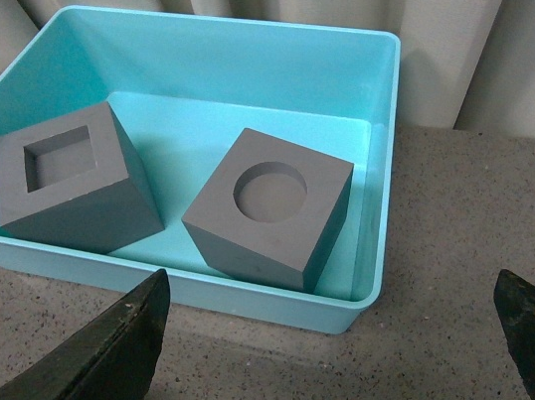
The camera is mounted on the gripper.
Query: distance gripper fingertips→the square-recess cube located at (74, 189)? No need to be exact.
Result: Estimated at 24 centimeters.
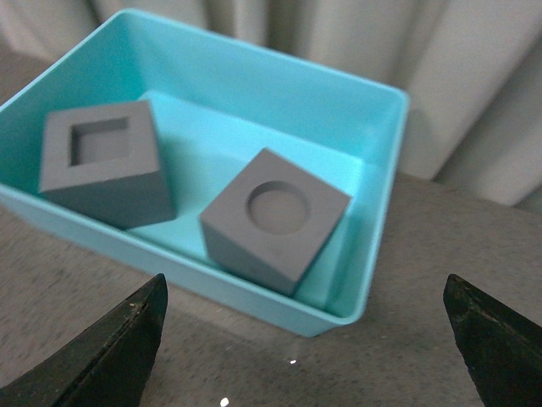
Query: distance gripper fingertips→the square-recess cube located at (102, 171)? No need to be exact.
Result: Estimated at 23 centimeters.
